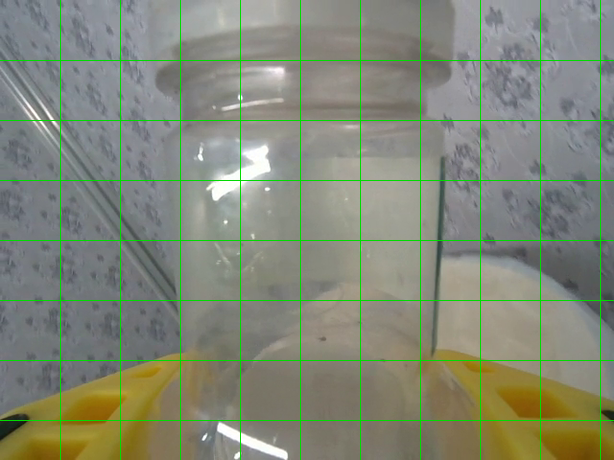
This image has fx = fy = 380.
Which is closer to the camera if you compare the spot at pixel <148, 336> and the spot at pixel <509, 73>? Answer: The spot at pixel <509, 73>
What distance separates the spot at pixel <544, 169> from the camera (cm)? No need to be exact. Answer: 32 cm
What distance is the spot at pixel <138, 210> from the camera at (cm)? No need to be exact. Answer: 68 cm
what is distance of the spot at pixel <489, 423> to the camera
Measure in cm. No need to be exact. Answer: 6 cm
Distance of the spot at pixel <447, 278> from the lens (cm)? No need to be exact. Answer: 34 cm
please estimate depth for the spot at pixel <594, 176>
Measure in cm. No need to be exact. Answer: 31 cm
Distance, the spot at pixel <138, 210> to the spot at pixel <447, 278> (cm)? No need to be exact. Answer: 55 cm
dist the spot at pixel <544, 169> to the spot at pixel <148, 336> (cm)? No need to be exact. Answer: 70 cm
